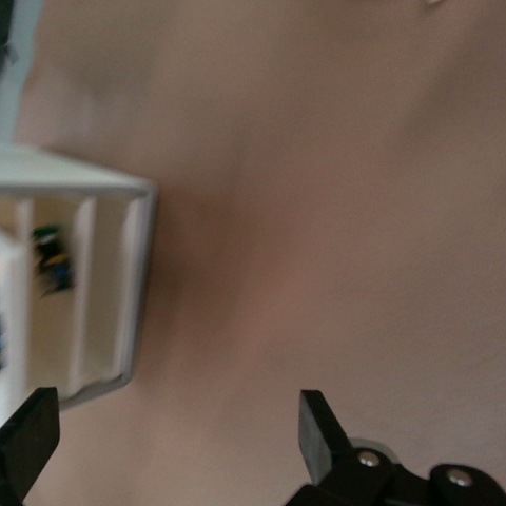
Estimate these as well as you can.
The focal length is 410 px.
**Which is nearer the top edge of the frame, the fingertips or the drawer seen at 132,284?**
The drawer seen at 132,284 is closer to the top edge than the fingertips.

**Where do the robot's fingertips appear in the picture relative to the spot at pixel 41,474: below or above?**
The robot's fingertips appear above the spot at pixel 41,474 in the picture.

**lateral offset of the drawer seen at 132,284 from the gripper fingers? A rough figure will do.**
8 cm left or so.

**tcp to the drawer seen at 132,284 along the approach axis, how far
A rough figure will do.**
Close to 35 cm.

